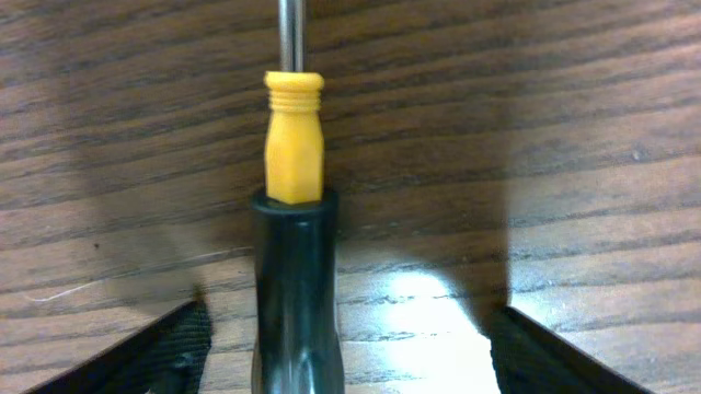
Question: How close are the fingertips to the screwdriver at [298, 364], distance-wise? Use centimetres. Round it. Say it as you would aloud.
Answer: Two centimetres

